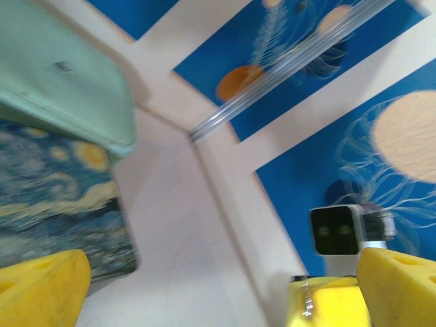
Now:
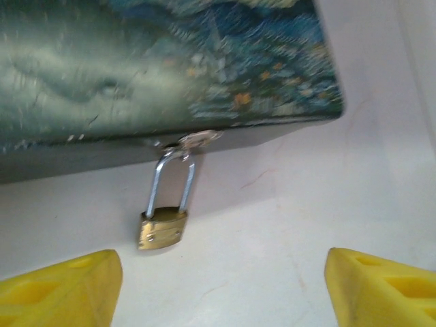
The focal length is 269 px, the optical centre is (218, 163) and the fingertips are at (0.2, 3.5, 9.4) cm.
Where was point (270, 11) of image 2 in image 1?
[86, 214]
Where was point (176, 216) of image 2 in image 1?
out of view
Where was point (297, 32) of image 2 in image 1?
[104, 223]
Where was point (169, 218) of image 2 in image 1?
out of view
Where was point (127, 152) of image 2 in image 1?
out of view
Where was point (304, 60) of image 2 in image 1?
[108, 239]
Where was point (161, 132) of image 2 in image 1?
out of view
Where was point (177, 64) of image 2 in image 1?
[14, 259]
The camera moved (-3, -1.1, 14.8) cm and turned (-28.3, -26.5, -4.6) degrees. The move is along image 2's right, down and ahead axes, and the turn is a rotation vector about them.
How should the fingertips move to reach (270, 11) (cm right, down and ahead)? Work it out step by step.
Match in image 1: (86, 214)
Lens distortion: small
Without the rotation = (86, 214) rotated by (28.3, 26.5, 4.6) degrees = (222, 72)
Shift in y = 72 − 11 = 61 px
Pixels from centre = 72 − 163 = -91 px
Depth = (focal length × move down − pixels from centre × move ahead) ÷ shift = (269 × (-1.1) − (-91) × 14.8) ÷ 61 = (-295.9 − (-1346.8)) ÷ 61 = 1050.9 ÷ 61 = 17.2 cm
Right of the camera = (x − centre x) × depth ÷ focal length = (270 − 218) × 17.2 ÷ 269 = 3.3 cm
Down from the camera = (y − centre y) × depth ÷ focal length = (11 − 163) × 17.2 ÷ 269 = -9.7 cm
From the fingertips = (right, down, depth) − fingertips = (3.3, -9.7, 17.2) − (0.2, 3.5, 9.4) = (3.1, -13.2, 7.8) cm
Between the fingers? no
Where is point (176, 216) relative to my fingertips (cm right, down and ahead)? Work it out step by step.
Match in image 1: out of view, so can't triangulate
Depth by eye ≈ 16.9 cm
Right of the camera = (x − centre x) × depth ÷ focal length = (176 − 218) × 16.9 ÷ 269 = -2.6 cm
Down from the camera = (y − centre y) × depth ÷ focal length = (216 − 163) × 16.9 ÷ 269 = 3.3 cm
From the fingertips = (right, down, depth) − fingertips = (-2.6, 3.3, 16.9) − (0.2, 3.5, 9.4) = (-2.8, -0.2, 7.5) cm
Between the fingers? no
